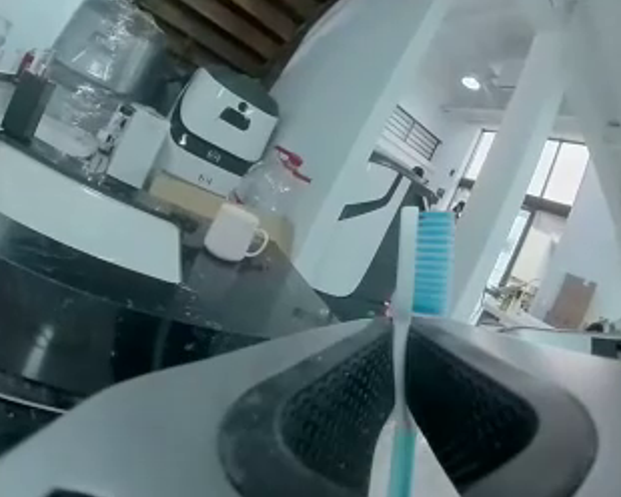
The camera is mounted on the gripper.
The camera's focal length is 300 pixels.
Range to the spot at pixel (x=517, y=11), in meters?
approx. 2.604 m
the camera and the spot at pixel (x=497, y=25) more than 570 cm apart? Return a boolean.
false
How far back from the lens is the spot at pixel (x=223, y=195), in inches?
approx. 65.8 in
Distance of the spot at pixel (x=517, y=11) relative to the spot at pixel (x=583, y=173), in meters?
approx. 4.024 m
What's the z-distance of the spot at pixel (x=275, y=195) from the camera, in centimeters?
approx. 127.6 cm
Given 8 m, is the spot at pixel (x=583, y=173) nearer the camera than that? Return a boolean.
true
